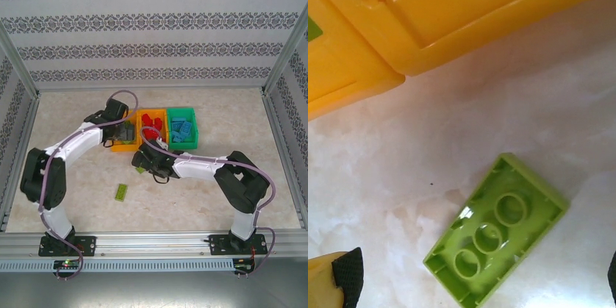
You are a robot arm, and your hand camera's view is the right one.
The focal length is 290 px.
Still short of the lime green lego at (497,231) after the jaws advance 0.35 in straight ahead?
yep
